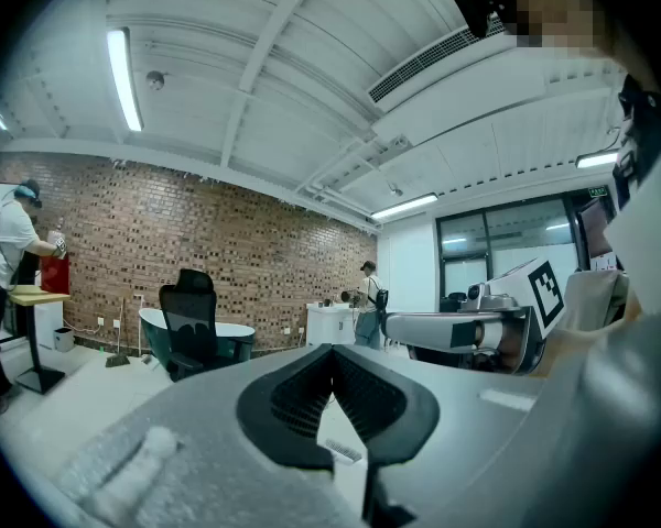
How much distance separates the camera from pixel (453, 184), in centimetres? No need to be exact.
222
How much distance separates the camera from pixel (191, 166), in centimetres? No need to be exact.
164
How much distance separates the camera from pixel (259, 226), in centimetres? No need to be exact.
224
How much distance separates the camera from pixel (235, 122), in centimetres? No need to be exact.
127
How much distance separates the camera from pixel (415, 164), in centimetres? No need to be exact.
198
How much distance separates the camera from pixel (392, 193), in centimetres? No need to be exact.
222
